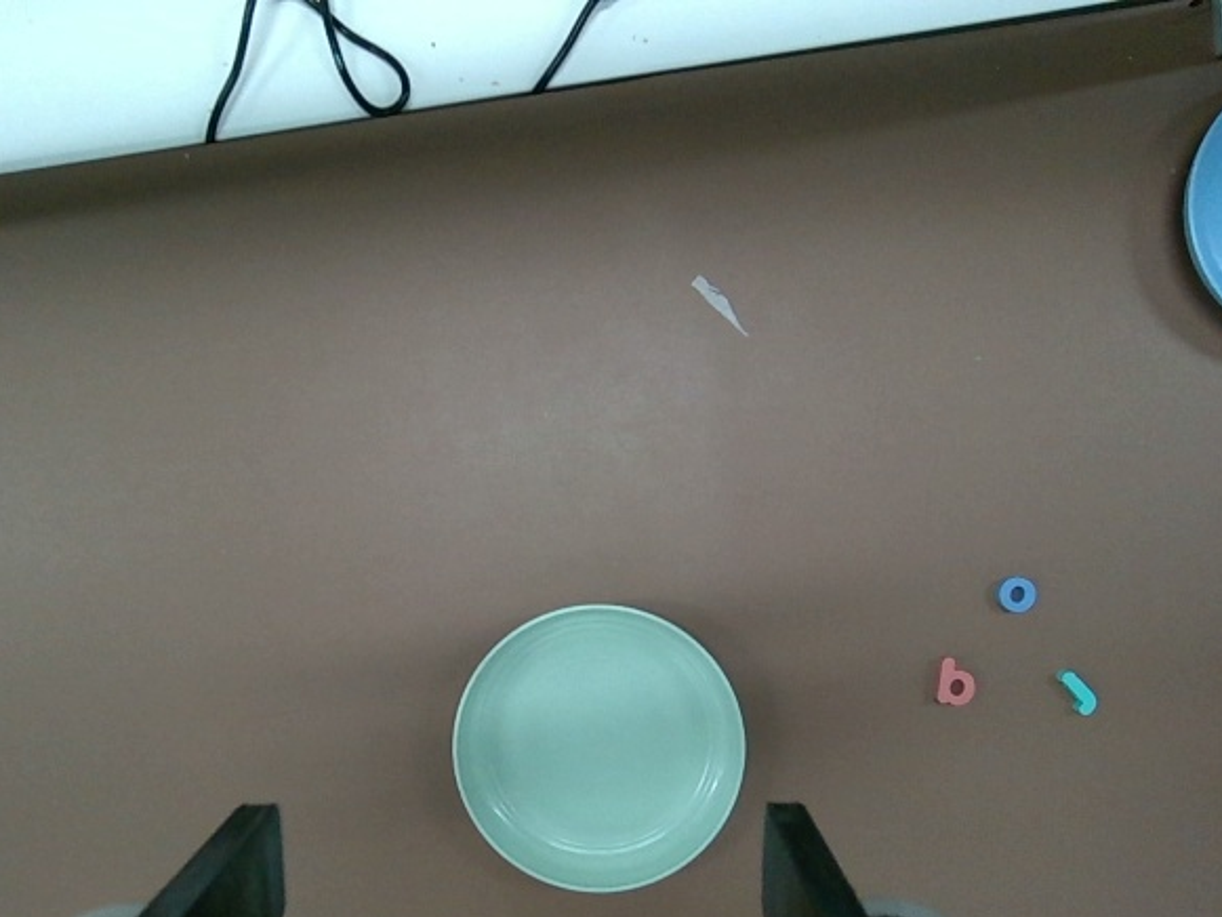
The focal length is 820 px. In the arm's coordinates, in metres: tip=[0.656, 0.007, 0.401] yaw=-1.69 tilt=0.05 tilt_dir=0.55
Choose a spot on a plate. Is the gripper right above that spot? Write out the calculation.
Plate: at (600, 747)
Spot straight below the gripper: (581, 574)
Error right in the picture ≈ 0.011 m
Error up in the picture ≈ -0.122 m
Picture right, in the arm's axes = (cos(yaw), sin(yaw)) = (cos(-1.69), sin(-1.69)) = (-0.119, -0.993)
Picture up, in the arm's axes = (-sin(yaw), cos(yaw)) = (0.993, -0.119)
Move = error right × picture right + error up × picture up = 0.011 × (-0.119, -0.993) + (-0.122) × (0.993, -0.119) = (-0.122, 0.004) m
Target = tip + move = (0.656, 0.007) + (-0.122, 0.004) = (0.534, 0.011) m
Distance to move = √((-0.122)² + 0.004²) = 0.122 m
Lined up (within 0.02 m)? 0.122 ≥ 0.02, so no
